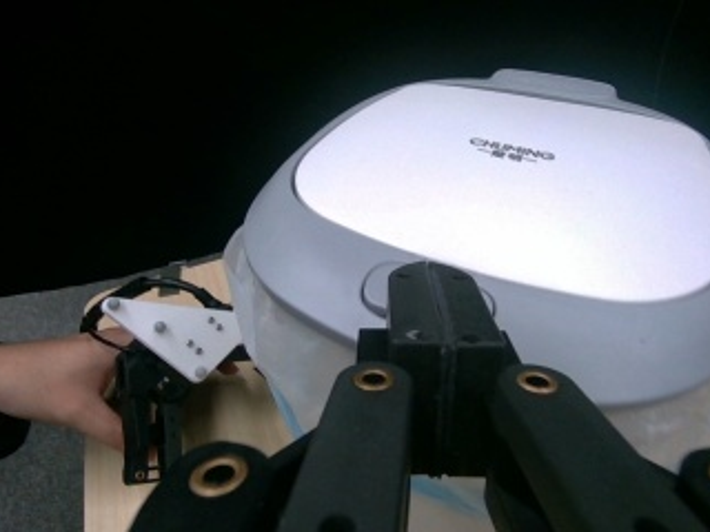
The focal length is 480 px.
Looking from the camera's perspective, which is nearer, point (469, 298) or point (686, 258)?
point (469, 298)

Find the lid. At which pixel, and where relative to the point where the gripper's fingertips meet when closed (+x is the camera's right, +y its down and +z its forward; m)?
(513, 185), offset (0.048, -0.038, 0.075)

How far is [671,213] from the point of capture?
170 mm

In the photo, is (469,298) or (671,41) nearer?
(469,298)

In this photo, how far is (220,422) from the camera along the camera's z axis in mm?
399

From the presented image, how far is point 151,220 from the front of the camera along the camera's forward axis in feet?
3.972

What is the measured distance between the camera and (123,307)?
28.4 centimetres

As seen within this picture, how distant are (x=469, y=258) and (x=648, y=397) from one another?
0.214 feet

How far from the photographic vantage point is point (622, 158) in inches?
7.79

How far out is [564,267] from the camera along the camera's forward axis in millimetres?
153

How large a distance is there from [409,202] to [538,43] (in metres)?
1.317

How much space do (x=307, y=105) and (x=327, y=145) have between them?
990mm

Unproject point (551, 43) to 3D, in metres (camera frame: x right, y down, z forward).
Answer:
(0.536, -0.609, 1.284)

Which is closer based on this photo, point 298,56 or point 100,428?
point 100,428

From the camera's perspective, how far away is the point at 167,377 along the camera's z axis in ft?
1.090

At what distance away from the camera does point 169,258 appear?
130.3 cm

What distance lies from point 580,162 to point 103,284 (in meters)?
1.331

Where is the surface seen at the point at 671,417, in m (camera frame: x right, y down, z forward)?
(0.090, 0.043, 0.132)
